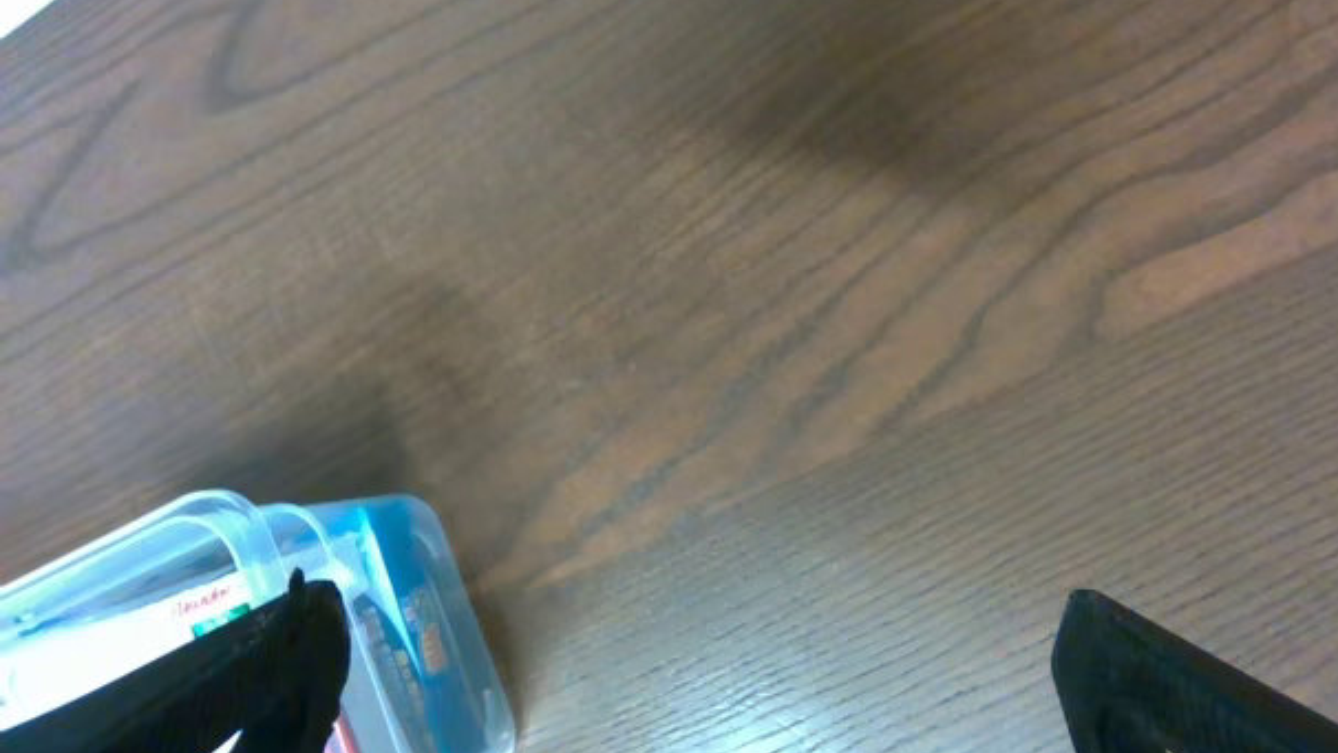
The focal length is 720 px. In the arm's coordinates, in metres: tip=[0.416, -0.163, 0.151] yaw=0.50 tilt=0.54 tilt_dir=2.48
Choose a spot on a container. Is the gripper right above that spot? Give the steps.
Container: pixel (168, 579)
Going straight down, the gripper lands at: (809, 509)
Offset right in the image ≈ -0.191 m
Offset up in the image ≈ -0.020 m
Image right, in the arm's axes = (cos(yaw), sin(yaw)) = (cos(0.50), sin(0.50)) = (0.878, 0.479)
Image up, in the arm's axes = (-sin(yaw), cos(yaw)) = (-0.479, 0.878)
Move = offset right × image right + offset up × image up = -0.191 × (0.878, 0.479) + (-0.020) × (-0.479, 0.878) = (-0.158, -0.109) m
New position = tip + move = (0.416, -0.163) + (-0.158, -0.109) = (0.258, -0.272) m
Distance to move = √((-0.158)² + (-0.109)²) = 0.192 m
Lined up (within 0.02 m)? 0.192 ≥ 0.02, so no
